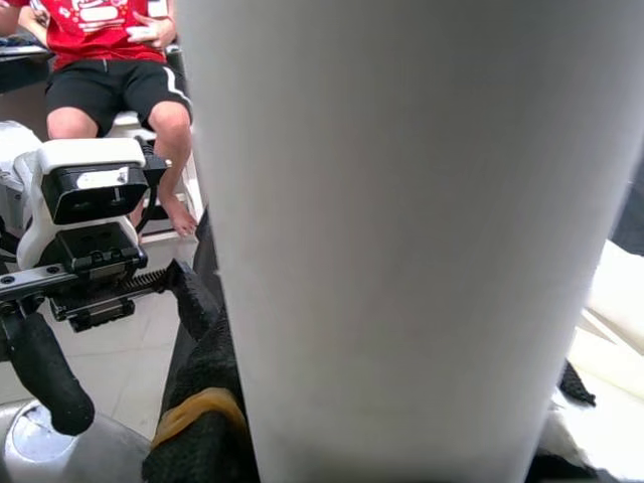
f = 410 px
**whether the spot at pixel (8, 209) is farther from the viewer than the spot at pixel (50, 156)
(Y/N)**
Y

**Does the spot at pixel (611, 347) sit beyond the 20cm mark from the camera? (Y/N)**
Y

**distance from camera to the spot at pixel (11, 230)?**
~28cm

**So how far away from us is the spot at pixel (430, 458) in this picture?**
~6cm

